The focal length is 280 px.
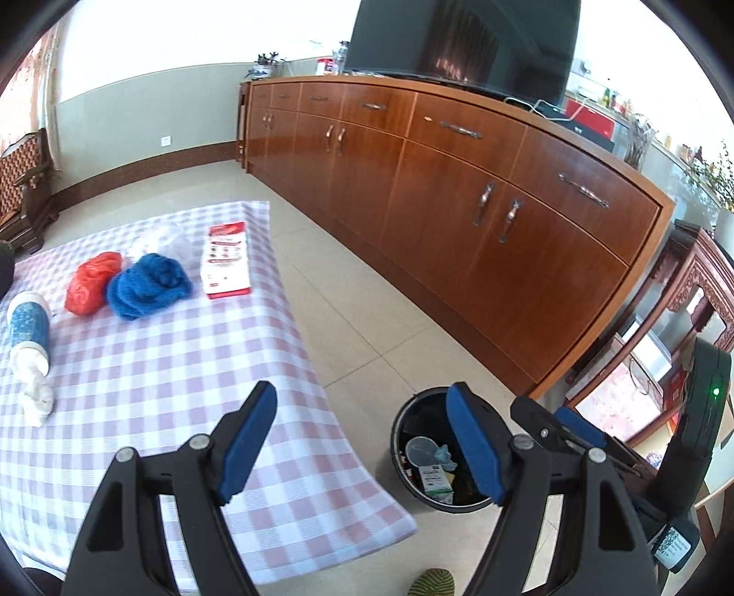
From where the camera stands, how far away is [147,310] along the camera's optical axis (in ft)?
0.760

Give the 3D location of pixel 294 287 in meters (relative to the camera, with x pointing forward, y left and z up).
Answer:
(1.020, 0.236, 0.092)

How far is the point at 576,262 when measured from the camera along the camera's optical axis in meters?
0.532

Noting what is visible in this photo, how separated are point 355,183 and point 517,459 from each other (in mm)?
1145

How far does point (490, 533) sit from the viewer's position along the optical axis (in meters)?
0.481

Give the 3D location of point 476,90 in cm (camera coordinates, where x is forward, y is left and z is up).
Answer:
(74.0, -44.9, 84.3)

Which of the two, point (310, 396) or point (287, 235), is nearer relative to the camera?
point (310, 396)

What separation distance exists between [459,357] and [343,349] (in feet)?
1.307

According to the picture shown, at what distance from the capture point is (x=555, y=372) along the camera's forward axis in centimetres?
65.5

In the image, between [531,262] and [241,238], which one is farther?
[531,262]

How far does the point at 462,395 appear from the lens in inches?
3.90

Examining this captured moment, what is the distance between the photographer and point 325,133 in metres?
1.075

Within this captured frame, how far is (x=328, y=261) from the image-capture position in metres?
1.176

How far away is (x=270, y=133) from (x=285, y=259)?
3.292 ft

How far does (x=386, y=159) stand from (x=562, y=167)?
606 mm

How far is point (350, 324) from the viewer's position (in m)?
0.931

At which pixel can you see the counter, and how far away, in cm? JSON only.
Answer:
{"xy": [152, 367], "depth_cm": 20.1}

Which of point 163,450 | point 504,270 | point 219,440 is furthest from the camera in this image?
point 504,270
